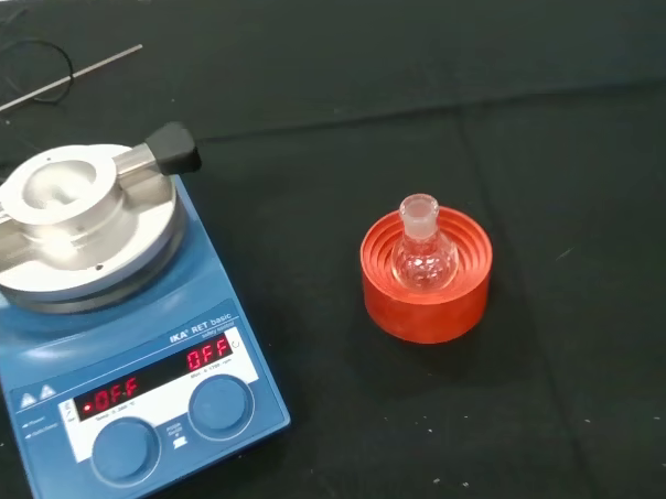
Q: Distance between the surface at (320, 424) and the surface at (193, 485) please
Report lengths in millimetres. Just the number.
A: 90
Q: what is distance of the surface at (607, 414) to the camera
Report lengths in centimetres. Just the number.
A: 44.3
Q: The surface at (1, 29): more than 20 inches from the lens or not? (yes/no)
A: yes
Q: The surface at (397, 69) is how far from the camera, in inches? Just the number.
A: 28.2
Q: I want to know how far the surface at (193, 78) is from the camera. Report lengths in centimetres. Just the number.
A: 73.7
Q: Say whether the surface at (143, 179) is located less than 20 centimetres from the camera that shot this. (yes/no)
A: no
